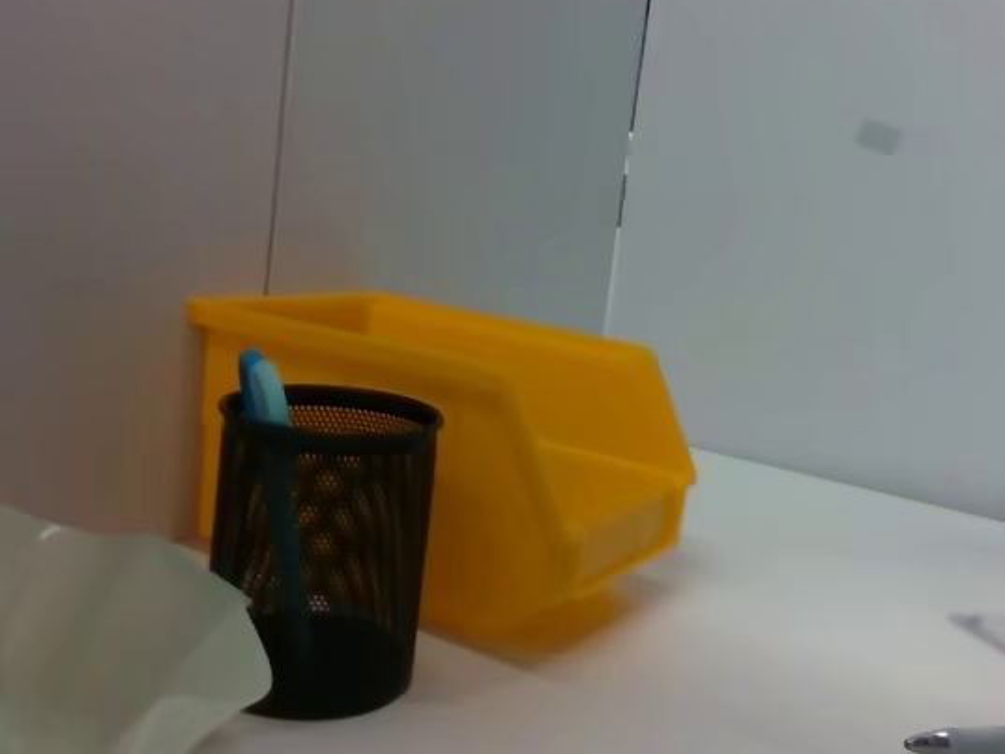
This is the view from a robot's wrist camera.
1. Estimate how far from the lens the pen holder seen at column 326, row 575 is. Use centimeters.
41.0 cm
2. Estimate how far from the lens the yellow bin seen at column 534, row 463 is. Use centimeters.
46.5 cm
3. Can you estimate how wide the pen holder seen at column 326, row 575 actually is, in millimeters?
79 mm
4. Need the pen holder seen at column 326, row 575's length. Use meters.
0.130 m
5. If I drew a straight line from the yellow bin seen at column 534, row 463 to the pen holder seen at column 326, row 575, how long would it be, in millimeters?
96 mm
